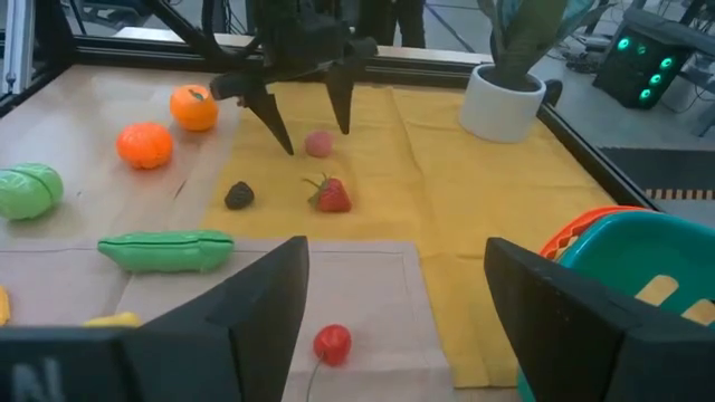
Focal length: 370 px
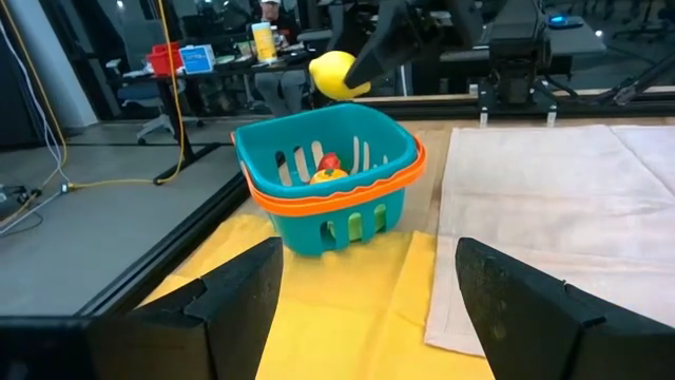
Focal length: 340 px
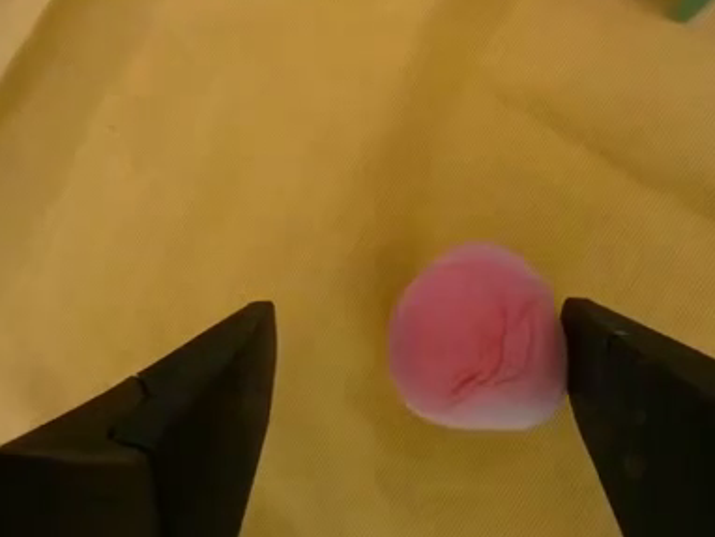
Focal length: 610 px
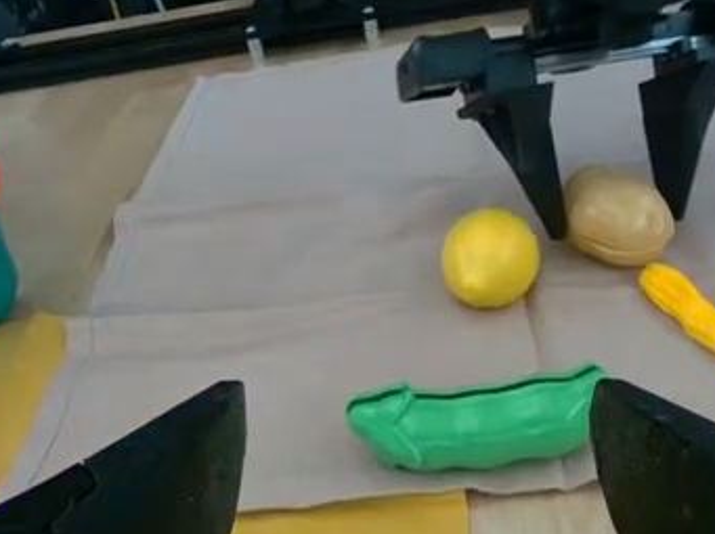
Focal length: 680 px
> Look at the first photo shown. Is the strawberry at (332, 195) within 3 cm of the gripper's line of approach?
nope
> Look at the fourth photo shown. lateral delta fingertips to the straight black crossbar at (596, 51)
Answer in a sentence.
Taken left-right from the claw, the straight black crossbar at (596, 51) is located 10.0 cm to the right.
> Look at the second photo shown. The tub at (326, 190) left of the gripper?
yep
